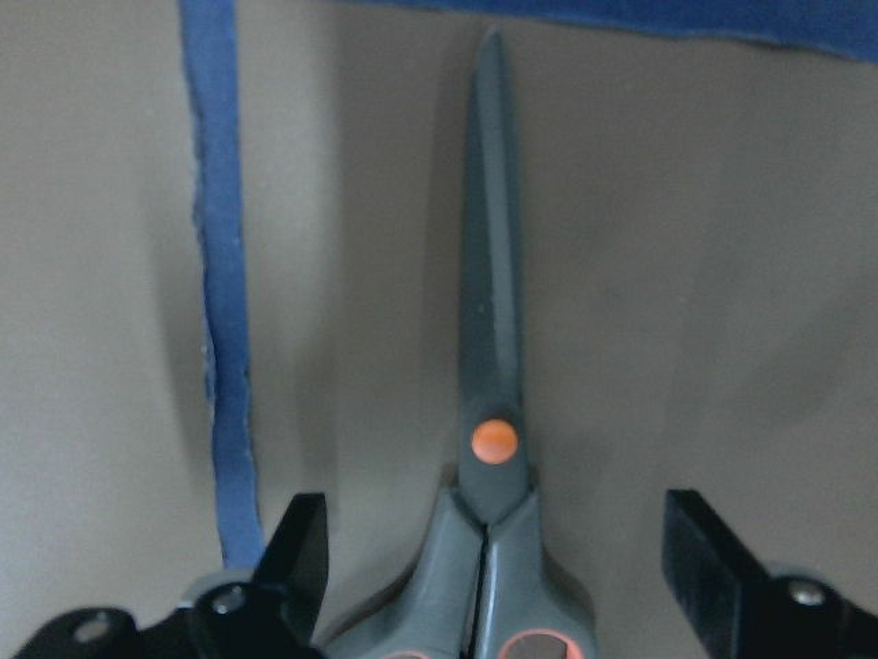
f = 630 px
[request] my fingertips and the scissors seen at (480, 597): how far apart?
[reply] 1.1 centimetres
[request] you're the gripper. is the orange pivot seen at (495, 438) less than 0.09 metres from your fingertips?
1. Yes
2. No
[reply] 1.
